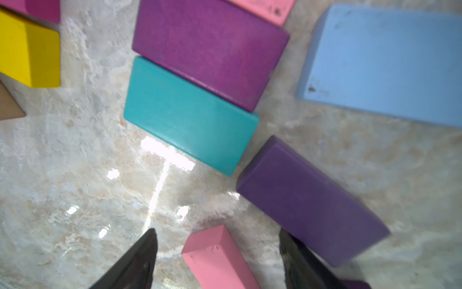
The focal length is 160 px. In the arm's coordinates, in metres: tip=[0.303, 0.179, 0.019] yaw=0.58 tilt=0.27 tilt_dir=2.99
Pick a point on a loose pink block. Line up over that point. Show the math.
Loose pink block: pixel (215, 260)
Going straight down, the gripper lands at: (221, 236)
Gap right in the image ≈ -0.003 m
Gap up in the image ≈ -0.012 m
Image right, in the arm's axes = (cos(yaw), sin(yaw)) = (cos(0.58), sin(0.58)) = (0.836, 0.548)
Image up, in the arm's axes = (-sin(yaw), cos(yaw)) = (-0.548, 0.836)
Move = gap right · image right + gap up · image up = -0.003 · (0.836, 0.548) + (-0.012) · (-0.548, 0.836) = (0.004, -0.012) m
New position = tip + move = (0.303, 0.179) + (0.004, -0.012) = (0.307, 0.167) m
Distance to move = √(0.004² + (-0.012)²) = 0.013 m
Lined up before moving (within 0.02 m)? 0.013 < 0.02, so yes
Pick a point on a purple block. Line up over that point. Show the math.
Purple block: pixel (310, 212)
Going straight down, the gripper lands at: (221, 236)
Gap right in the image ≈ 0.042 m
Gap up in the image ≈ 0.028 m
Image right, in the arm's axes = (cos(yaw), sin(yaw)) = (cos(0.58), sin(0.58)) = (0.836, 0.548)
Image up, in the arm's axes = (-sin(yaw), cos(yaw)) = (-0.548, 0.836)
Move = gap right · image right + gap up · image up = 0.042 · (0.836, 0.548) + 0.028 · (-0.548, 0.836) = (0.020, 0.046) m
New position = tip + move = (0.303, 0.179) + (0.020, 0.046) = (0.323, 0.225) m
Distance to move = √(0.020² + 0.046²) = 0.050 m
Lined up before moving (within 0.02 m)? 0.050 ≥ 0.02, so no
